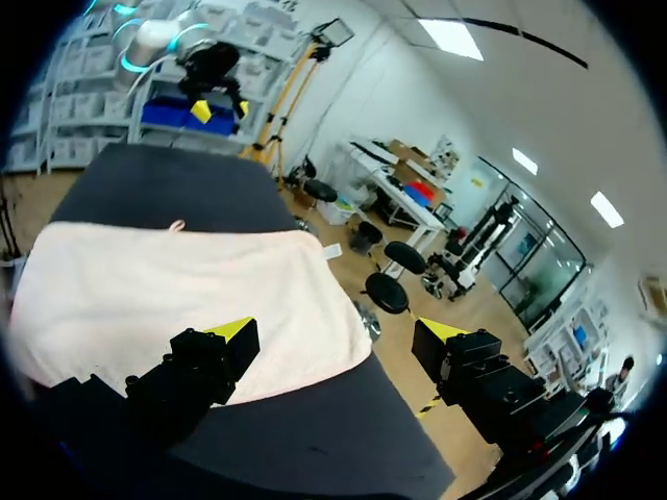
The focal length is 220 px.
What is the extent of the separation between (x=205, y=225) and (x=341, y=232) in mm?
1796

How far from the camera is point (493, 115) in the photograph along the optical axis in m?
2.19

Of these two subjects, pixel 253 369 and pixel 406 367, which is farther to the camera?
pixel 406 367

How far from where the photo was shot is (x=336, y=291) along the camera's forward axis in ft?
1.53

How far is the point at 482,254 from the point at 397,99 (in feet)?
7.28

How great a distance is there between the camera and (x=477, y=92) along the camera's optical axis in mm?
1942

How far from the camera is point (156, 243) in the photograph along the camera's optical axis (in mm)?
310

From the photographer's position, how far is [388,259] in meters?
2.23

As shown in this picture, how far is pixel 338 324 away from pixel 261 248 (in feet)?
0.74

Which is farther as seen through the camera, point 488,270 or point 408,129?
point 488,270

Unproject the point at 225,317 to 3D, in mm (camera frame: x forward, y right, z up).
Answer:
(294, -174, -106)

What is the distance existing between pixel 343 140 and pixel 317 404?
106.10 inches

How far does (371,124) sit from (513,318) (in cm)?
407.1

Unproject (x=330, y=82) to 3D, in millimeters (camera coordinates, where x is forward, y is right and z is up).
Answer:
(1877, -85, 1778)

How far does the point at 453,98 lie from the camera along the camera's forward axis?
98.84 inches

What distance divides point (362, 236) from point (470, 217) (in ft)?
11.07

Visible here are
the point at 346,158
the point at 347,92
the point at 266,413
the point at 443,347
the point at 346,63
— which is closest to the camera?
the point at 443,347

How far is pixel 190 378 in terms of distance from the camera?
0.162ft

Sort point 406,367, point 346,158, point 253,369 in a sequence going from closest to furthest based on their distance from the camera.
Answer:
point 253,369 < point 406,367 < point 346,158

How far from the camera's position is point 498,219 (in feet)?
6.46

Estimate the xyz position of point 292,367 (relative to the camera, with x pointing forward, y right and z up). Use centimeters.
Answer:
(28.8, -6.9, -17.8)

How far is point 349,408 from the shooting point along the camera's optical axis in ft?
0.91
